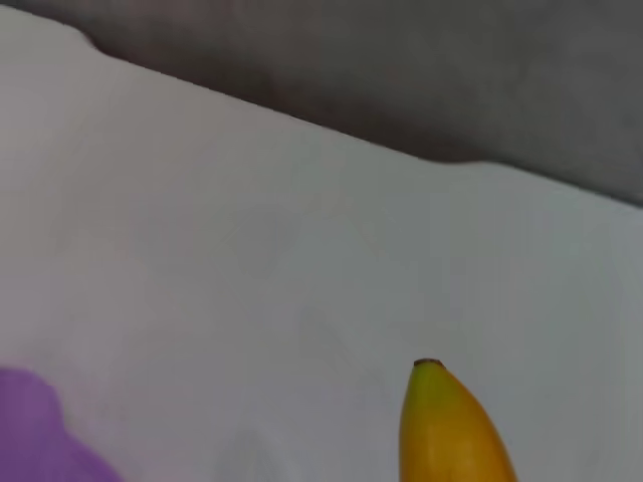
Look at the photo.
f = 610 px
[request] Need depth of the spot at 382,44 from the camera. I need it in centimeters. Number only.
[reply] 48.3
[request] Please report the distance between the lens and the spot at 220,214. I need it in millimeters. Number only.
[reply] 429
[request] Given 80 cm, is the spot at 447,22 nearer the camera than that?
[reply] Yes
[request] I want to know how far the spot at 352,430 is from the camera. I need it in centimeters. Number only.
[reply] 33.2
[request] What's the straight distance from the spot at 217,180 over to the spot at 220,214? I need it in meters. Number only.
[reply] 0.035
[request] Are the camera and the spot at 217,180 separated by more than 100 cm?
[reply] No
